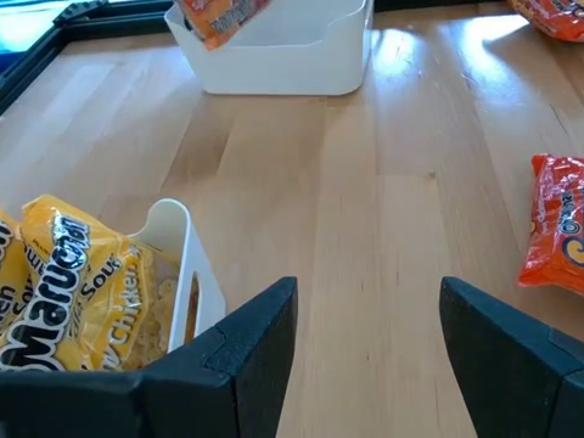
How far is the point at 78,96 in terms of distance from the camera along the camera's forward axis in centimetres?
48.7

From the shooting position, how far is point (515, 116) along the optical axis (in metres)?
0.336

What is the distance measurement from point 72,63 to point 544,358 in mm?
629

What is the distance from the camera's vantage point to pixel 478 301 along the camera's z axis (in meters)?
0.084

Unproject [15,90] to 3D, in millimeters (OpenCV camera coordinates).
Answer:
(-329, -154, 504)

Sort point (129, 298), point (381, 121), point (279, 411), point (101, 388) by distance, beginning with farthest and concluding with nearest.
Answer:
point (381, 121) → point (129, 298) → point (279, 411) → point (101, 388)

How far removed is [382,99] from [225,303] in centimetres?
24.9

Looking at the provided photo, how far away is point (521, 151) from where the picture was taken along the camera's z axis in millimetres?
307

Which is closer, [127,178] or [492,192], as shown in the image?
[492,192]

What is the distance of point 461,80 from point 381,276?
0.802 ft

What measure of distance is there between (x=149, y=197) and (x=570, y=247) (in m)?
0.314

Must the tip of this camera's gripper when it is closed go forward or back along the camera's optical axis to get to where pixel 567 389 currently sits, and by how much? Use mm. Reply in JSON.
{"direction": "back", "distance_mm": 56}

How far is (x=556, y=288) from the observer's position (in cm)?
22.9

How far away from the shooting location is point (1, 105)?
48.6cm

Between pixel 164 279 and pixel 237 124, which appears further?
pixel 237 124

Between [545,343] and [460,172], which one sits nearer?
[545,343]

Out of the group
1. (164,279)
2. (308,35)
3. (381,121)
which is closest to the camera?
(164,279)

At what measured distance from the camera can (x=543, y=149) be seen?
304 millimetres

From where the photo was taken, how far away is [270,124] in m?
0.388

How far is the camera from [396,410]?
206 mm

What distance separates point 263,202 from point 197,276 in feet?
0.391

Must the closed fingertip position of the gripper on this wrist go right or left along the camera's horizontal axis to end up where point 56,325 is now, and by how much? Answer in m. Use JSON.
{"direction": "left", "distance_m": 0.110}

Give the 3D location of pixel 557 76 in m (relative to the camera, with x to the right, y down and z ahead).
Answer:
(0.262, -0.141, 0.363)

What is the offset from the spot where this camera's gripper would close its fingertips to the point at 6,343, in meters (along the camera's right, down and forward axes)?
(-0.120, 0.023, 0.039)

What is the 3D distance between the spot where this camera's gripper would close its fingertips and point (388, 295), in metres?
0.151

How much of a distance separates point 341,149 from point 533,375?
30.1 centimetres

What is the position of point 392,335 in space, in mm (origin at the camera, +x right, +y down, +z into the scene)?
(61, 70, 232)
